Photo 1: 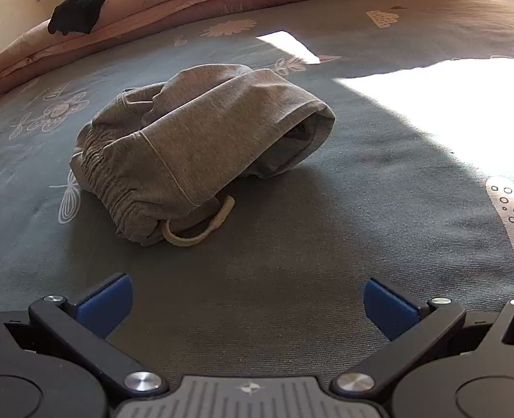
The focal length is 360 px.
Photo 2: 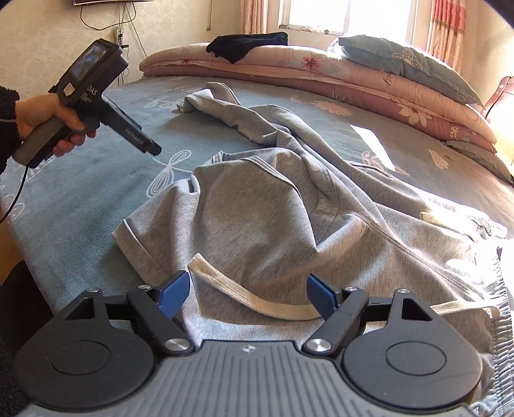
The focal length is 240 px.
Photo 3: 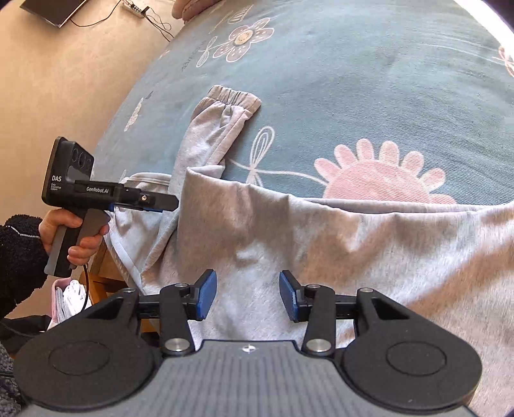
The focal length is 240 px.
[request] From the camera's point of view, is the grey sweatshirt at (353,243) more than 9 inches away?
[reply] No
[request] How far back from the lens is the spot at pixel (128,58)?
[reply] 48.6 inches
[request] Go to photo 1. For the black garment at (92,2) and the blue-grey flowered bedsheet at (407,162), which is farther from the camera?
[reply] The black garment
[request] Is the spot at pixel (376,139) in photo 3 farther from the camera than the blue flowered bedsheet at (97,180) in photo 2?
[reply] No
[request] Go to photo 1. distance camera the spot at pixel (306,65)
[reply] 22.0 inches
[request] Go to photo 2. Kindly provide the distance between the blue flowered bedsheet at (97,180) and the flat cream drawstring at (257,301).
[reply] 13.1 inches
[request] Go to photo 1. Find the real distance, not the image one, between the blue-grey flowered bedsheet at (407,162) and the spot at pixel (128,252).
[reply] 11.4 inches
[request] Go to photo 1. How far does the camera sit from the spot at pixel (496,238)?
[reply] 9.8 inches
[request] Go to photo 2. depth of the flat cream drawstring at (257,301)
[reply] 7.7 inches
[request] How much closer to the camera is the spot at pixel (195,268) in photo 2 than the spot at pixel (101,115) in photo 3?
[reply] 43.3 inches
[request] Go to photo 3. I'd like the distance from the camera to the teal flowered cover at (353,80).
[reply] 7.9 inches
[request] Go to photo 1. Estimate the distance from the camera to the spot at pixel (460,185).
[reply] 11.8 inches
